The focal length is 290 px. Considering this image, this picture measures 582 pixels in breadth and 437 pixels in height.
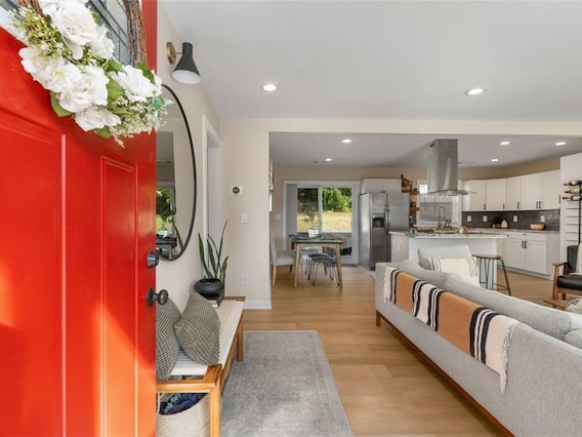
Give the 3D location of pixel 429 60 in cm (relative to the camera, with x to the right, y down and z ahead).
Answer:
(105, -120, 228)

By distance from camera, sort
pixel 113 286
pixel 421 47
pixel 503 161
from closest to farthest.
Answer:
pixel 113 286 < pixel 421 47 < pixel 503 161

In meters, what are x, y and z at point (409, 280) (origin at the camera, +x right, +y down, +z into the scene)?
(0.93, 0.49, 2.35)

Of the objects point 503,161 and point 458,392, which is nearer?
point 458,392

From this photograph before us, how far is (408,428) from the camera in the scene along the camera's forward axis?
5.24ft

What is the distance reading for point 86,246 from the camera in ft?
2.33

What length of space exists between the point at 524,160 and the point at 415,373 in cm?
619

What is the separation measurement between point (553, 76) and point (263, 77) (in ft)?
8.10

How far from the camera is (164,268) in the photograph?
64.0 inches

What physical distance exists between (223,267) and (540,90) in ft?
11.1

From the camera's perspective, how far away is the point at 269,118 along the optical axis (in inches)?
140

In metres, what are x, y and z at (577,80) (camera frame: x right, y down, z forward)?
(2.50, -1.21, 2.69)

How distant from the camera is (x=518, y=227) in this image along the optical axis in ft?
21.7

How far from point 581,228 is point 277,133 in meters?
4.61

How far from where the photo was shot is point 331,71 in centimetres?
242

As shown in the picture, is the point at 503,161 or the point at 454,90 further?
the point at 503,161

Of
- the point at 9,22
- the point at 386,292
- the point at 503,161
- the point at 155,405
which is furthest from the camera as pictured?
the point at 503,161

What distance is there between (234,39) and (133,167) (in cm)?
144

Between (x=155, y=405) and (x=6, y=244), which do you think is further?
(x=155, y=405)

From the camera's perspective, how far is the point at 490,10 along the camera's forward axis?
1.74 m

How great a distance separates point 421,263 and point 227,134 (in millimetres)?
2672

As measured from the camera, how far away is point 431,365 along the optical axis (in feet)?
6.78

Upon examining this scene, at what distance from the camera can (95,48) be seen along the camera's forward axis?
1.90 feet
